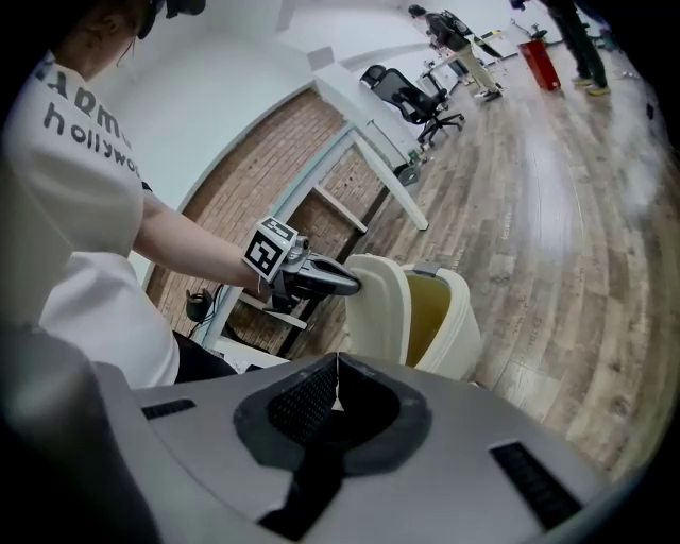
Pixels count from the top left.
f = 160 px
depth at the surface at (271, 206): 125.2 centimetres
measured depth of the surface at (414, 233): 103.9 centimetres
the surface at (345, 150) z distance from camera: 64.2 centimetres
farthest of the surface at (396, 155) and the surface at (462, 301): the surface at (396, 155)
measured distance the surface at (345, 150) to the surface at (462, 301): 76.3 centimetres
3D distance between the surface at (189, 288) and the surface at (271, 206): 99.1 centimetres
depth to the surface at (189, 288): 107.0 centimetres
